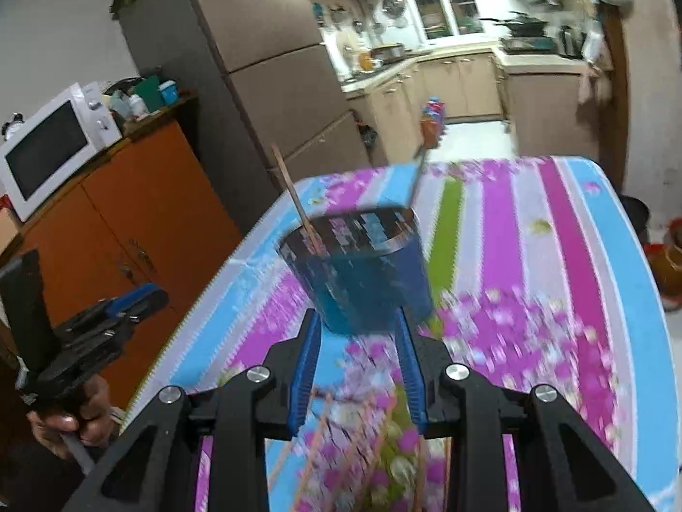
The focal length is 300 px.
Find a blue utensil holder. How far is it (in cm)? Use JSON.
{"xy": [371, 270], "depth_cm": 27.9}
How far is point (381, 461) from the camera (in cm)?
23.5
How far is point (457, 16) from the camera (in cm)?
247.2
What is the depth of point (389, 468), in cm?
22.8
